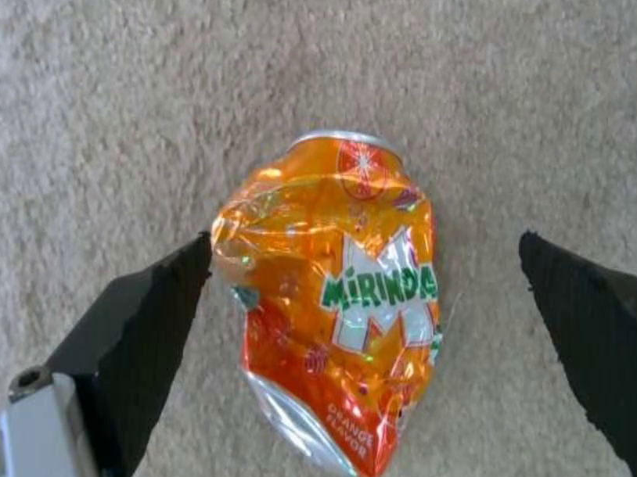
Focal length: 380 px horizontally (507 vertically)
Q: Report the depth value at the crushed orange can at x=336, y=303. I need it in inches.
A: 5.2 inches, roughly.
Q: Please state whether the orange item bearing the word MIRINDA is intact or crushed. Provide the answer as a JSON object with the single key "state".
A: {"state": "crushed"}
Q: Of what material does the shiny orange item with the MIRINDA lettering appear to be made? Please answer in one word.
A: Metal
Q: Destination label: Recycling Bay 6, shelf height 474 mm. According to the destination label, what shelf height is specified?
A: 474 mm
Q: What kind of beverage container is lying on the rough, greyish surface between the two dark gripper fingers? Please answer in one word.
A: Can
